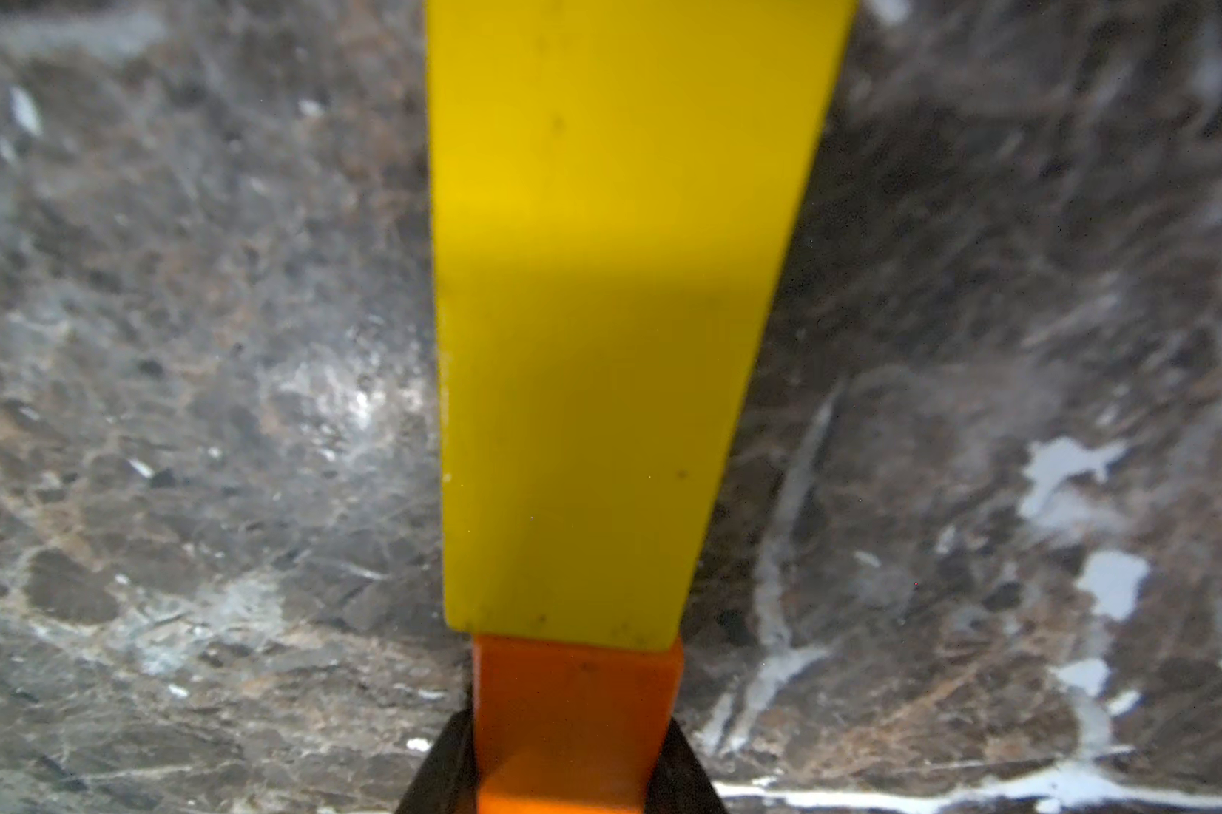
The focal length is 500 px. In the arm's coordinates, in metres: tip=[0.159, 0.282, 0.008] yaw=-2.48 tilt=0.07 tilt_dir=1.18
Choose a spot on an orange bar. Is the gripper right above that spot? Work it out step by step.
Orange bar: at (572, 706)
Where the gripper would land: (561, 726)
Error right in the picture ≈ 0.003 m
Error up in the picture ≈ 0.025 m
Picture right, in the arm's axes = (cos(yaw), sin(yaw)) = (cos(-2.48), sin(-2.48)) = (-0.789, -0.614)
Picture up, in the arm's axes = (-sin(yaw), cos(yaw)) = (0.614, -0.789)
Move = error right × picture right + error up × picture up = 0.003 × (-0.789, -0.614) + 0.025 × (0.614, -0.789) = (0.013, -0.022) m
Target = tip + move = (0.159, 0.282) + (0.013, -0.022) = (0.172, 0.260) m
Distance to move = √(0.013² + (-0.022)²) = 0.026 m
Lined up (within 0.02 m)? 0.026 ≥ 0.02, so no
